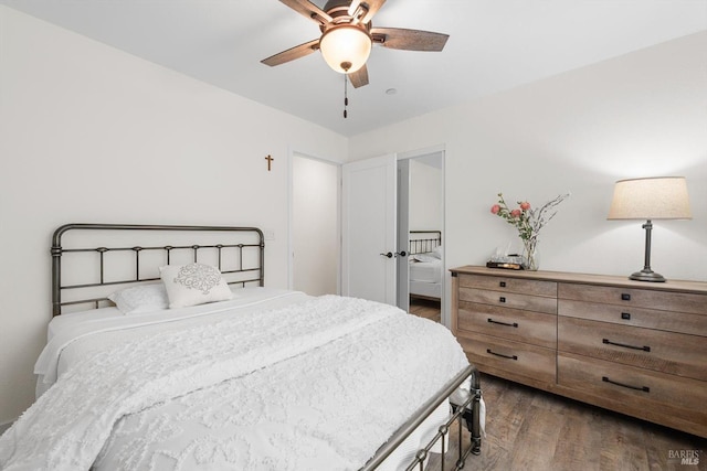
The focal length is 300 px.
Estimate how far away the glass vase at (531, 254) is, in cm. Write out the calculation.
Endpoints: (530, 239), (530, 270)
Actual size ≈ 28.7 cm
Size in the image = 270 - 239 = 31 px
Depth = focal length · actual size / size in the image = 300 · 28.7 / 31 = 277.7 cm
